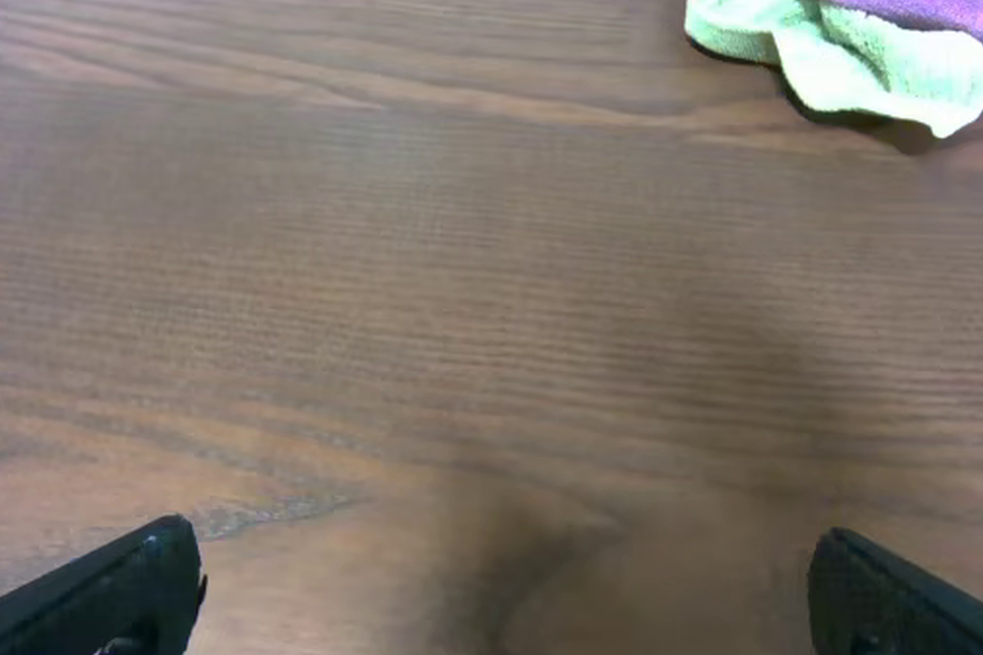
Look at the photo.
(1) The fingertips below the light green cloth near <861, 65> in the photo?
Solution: yes
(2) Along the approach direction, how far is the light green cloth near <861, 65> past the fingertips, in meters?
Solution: around 0.232m
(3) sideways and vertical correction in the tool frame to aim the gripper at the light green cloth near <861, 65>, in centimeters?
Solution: right: 15.9cm, then up: 6.9cm
